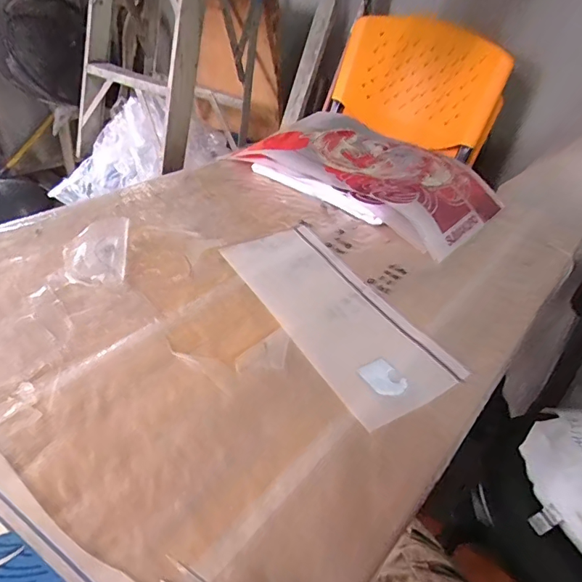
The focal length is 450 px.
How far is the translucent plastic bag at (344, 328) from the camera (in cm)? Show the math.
Endpoints: (252, 240), (420, 408)
True size ≈ 26.8 cm
Size in pixels = √((420 − 252)² + (408 − 240)²) = 238 px
Distance = focal length × true size ÷ size in pixels = 450 × 26.8 ÷ 238 = 50.7 cm
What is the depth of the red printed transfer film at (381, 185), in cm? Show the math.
Endpoints: (231, 156), (499, 208)
True size ≈ 46.1 cm
Size in pixels = √((499 − 231)² + (208 − 156)²) = 273 px
Distance = focal length × true size ÷ size in pixels = 450 × 46.1 ÷ 273 = 76.0 cm
